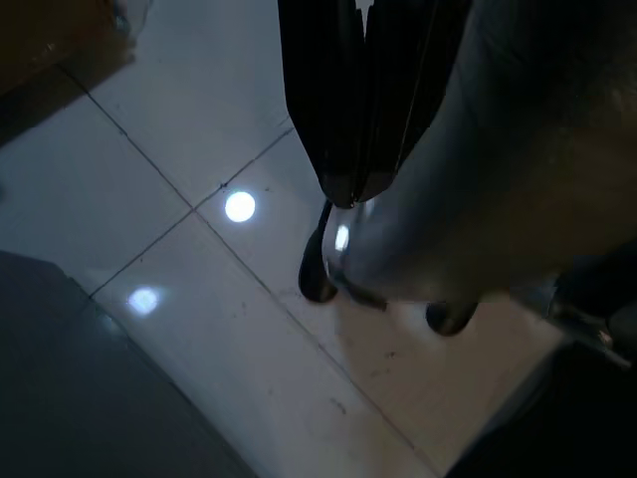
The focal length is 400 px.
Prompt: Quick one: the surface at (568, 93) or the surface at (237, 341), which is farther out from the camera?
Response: the surface at (237, 341)

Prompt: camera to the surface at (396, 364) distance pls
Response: roughly 24.7in

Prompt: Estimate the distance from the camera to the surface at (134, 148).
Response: roughly 24.1in

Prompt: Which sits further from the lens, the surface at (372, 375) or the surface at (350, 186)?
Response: the surface at (372, 375)

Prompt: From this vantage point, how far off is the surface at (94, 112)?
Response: roughly 24.1in

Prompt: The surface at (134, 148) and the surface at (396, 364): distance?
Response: roughly 20.9in

